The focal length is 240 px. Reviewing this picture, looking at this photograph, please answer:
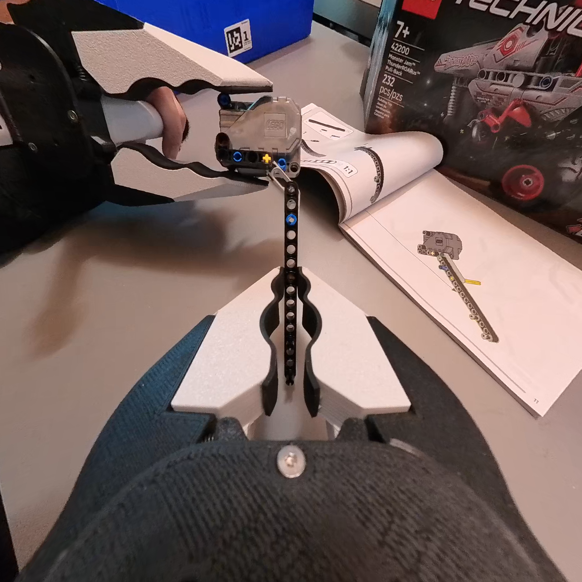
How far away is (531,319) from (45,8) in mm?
352

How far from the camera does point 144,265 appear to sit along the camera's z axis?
0.221m

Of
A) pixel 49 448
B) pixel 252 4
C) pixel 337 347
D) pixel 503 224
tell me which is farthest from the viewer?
pixel 252 4

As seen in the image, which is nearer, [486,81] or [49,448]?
[49,448]

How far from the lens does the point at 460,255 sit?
0.213 meters

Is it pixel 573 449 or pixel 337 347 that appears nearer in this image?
pixel 337 347

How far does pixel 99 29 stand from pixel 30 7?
0.035 metres

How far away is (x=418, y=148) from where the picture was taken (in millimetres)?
226

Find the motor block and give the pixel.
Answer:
(261,132)

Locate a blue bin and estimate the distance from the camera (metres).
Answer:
[204,18], 0.293 metres

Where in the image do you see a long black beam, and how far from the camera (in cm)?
(290, 245), 13.6 cm

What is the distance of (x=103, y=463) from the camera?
0.172 feet

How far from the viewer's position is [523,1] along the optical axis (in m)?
0.152

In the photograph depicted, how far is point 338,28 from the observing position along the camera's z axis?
0.413 m

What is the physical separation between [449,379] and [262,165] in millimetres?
189

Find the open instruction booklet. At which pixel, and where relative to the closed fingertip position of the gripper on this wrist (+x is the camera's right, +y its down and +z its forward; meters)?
(441, 267), offset (0.128, -0.005, 0.056)

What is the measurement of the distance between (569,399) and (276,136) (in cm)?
25.5

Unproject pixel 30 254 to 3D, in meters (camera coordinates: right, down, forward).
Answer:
(-0.244, -0.034, 0.229)

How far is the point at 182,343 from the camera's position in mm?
82

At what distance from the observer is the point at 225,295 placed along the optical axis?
20.7cm

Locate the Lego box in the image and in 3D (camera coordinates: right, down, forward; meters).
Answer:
[488, 78], at (0.150, -0.161, 0.185)

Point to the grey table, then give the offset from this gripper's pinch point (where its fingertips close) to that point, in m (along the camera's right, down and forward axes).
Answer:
[94, 299], offset (-0.167, 0.022, 0.055)

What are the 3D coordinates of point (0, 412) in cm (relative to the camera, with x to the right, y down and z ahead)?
(-20.6, 8.6, 17.3)
